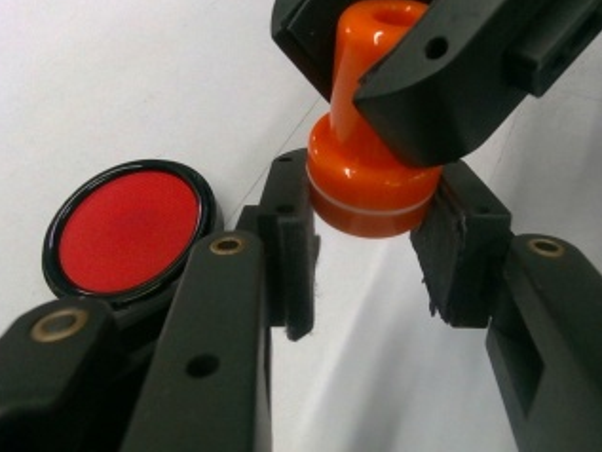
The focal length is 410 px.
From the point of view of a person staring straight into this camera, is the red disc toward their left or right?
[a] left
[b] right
[b]
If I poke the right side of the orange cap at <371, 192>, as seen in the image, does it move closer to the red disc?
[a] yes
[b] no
[a]
